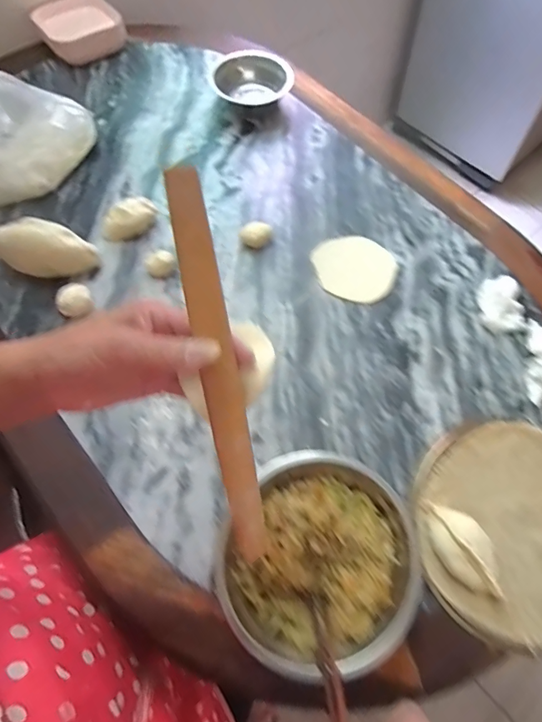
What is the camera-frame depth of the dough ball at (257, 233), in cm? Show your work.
Edge pixels: (238, 235), (273, 235)
Physical size across the line of sight ≈ 5.7 cm
Size in the image = 273 - 238 = 35 px
Focal length ≈ 430 px
Distance from the camera = focal length · physical size / size in the image = 430 · 5.7 / 35 = 70.0 cm
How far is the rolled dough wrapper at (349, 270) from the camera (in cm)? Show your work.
Edge pixels: (312, 265), (399, 265)
Physical size across the line of sight ≈ 13.9 cm
Size in the image = 399 - 312 = 87 px
Distance from the camera = focal length · physical size / size in the image = 430 · 13.9 / 87 = 68.7 cm
